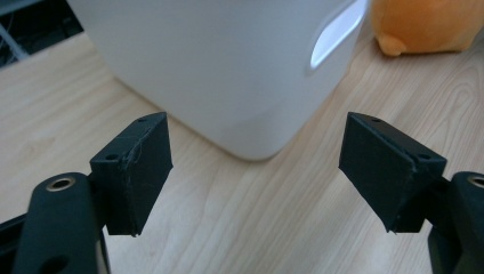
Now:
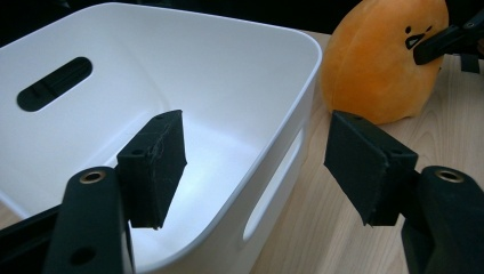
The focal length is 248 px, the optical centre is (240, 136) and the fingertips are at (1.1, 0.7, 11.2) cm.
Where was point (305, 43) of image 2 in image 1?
out of view
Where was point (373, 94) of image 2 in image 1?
[429, 7]
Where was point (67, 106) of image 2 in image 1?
out of view
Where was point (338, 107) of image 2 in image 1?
[387, 28]
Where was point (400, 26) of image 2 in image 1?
out of view
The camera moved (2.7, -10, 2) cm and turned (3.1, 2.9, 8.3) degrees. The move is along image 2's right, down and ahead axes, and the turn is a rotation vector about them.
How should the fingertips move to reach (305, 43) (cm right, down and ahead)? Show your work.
In image 1: out of view, so can't triangulate
Depth ≈ 19.5 cm
Right of the camera = (x − centre x) × depth / focal length = (305 − 240) × 19.5 / 248 = 5.1 cm
Down from the camera = (y − centre y) × depth / focal length = (43 − 136) × 19.5 / 248 = -7.3 cm
Offset = (right, down, depth) − fingertips = (5.1, -7.3, 19.5) − (1.1, 0.7, 11.2) = (4.0, -8.0, 8.3) cm
Between the fingers? no
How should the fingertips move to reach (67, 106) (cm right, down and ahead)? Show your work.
In image 1: out of view, so can't triangulate
Depth ≈ 27.1 cm
Right of the camera ≈ -19.1 cm
Down from the camera ≈ -3.3 cm
Offset = (right, down, depth) − fingertips = (-19.1, -3.3, 27.1) − (1.1, 0.7, 11.2) = (-20.2, -4.0, 15.9) cm
Between the fingers? no
